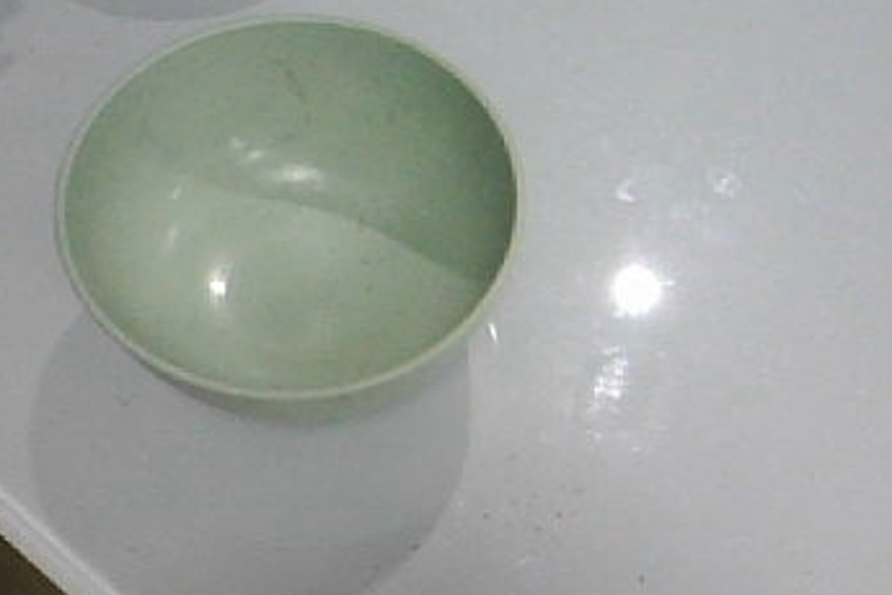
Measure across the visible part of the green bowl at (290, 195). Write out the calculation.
Real size ≈ 13.1 cm
Opposite edges: (60, 210), (515, 210)
Size in the image = 515 − 60 = 455 px
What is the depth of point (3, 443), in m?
0.397
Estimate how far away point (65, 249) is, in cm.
35.4
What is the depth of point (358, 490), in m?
0.395
